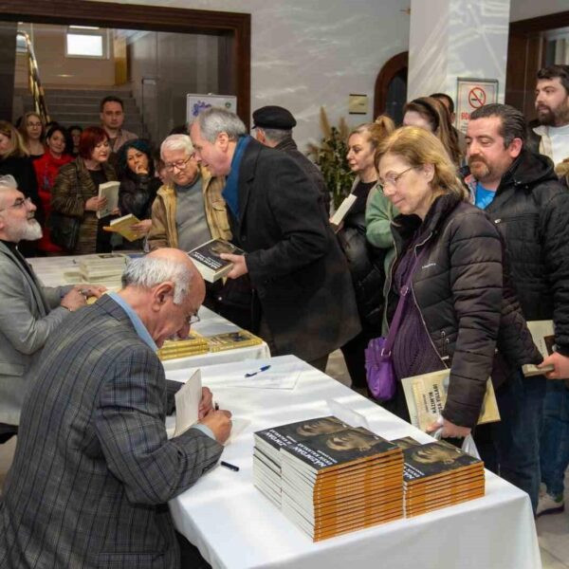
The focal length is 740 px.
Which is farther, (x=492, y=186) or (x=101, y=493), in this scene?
(x=492, y=186)

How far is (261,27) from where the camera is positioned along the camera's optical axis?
739cm

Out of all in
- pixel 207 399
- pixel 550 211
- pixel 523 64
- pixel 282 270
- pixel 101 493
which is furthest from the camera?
pixel 523 64

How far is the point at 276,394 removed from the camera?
7.89ft

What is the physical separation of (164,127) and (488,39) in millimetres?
6320

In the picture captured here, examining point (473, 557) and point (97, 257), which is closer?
point (473, 557)

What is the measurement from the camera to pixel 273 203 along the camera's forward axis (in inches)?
121

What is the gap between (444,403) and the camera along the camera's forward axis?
2.24 metres

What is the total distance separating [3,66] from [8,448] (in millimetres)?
8527

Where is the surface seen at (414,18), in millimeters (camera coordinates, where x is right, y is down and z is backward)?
(939, -1915, -5344)

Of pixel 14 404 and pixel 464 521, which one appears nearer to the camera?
pixel 464 521

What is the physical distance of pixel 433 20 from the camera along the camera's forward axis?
16.6 feet

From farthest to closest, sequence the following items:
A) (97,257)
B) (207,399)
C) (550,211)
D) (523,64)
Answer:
(523,64) → (97,257) → (550,211) → (207,399)

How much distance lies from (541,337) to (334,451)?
50.9 inches

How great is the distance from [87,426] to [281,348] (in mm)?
1704

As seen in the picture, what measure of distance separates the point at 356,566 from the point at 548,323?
4.54 ft

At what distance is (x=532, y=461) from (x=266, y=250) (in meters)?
1.29

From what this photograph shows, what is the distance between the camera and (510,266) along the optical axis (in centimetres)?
271

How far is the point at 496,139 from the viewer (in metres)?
2.66

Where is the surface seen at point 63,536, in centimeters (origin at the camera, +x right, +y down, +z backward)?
(-49, 55, -163)

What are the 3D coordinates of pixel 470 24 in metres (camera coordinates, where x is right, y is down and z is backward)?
(1.25, -1.74, -4.96)

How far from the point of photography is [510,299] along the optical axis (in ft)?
7.70

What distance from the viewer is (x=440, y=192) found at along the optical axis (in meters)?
2.31
